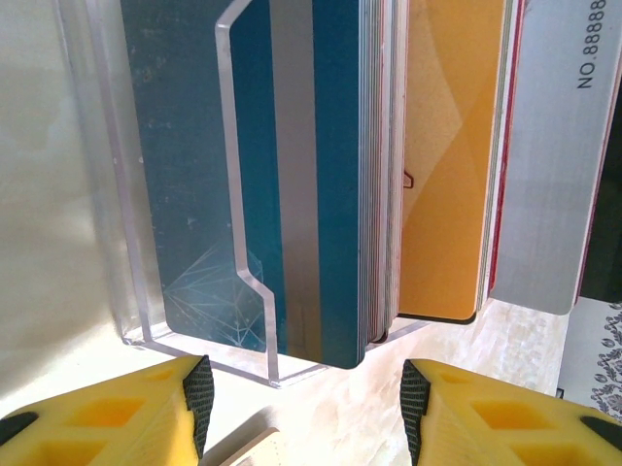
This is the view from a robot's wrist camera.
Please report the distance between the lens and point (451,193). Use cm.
Relative to the camera, point (451,193) sits at a depth of 9.4 centimetres.
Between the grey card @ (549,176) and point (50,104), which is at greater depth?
Ranking the grey card @ (549,176) and point (50,104) by depth, the farther comes out as the grey card @ (549,176).
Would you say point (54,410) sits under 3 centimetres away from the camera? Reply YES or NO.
NO
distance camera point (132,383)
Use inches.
The camera sees point (132,383) at a depth of 2.9 inches.
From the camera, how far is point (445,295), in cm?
In camera coordinates, point (445,295) has a depth of 10.1 centimetres.
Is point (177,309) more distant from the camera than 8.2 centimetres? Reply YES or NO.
YES
